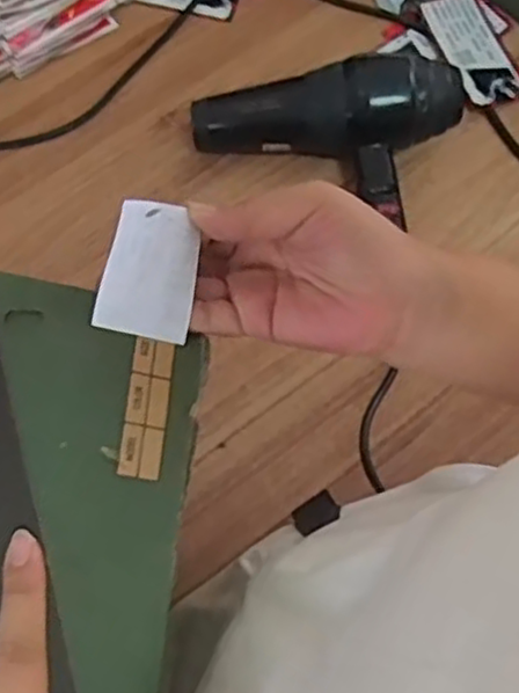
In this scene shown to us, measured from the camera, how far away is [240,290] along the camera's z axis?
38.2cm

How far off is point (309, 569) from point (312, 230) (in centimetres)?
14.7

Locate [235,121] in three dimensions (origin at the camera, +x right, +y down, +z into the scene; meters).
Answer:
(-0.023, -0.206, 0.726)

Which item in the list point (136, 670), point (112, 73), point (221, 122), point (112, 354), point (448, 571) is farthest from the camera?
point (112, 73)

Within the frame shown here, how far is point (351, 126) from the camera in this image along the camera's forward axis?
0.720m

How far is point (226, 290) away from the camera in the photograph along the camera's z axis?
38.6 centimetres

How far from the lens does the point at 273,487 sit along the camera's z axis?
658mm

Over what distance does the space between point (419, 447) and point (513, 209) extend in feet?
0.840

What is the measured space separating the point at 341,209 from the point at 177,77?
0.512 metres

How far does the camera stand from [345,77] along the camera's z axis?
0.700m

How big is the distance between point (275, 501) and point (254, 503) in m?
0.017

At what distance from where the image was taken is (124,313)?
0.360 meters

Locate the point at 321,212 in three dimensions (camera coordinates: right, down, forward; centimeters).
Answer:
(2.7, -5.9, 35.0)

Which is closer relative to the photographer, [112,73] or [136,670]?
[136,670]

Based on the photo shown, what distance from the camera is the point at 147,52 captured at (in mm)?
822

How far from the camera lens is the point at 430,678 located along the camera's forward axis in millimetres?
211

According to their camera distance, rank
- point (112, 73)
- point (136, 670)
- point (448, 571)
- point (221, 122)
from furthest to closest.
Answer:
point (112, 73)
point (221, 122)
point (136, 670)
point (448, 571)

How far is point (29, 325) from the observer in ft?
1.137

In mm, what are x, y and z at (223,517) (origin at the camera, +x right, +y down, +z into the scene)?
(-31, 142, 647)

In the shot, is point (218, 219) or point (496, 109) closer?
point (218, 219)

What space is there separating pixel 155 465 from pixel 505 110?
0.599 meters

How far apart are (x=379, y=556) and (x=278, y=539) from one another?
189 millimetres
